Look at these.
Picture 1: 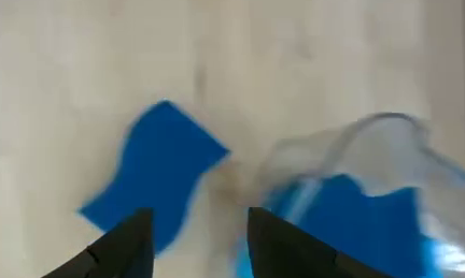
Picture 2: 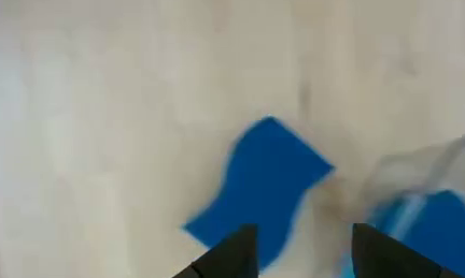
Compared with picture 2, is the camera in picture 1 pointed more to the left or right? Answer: right
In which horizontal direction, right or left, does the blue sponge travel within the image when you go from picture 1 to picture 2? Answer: right
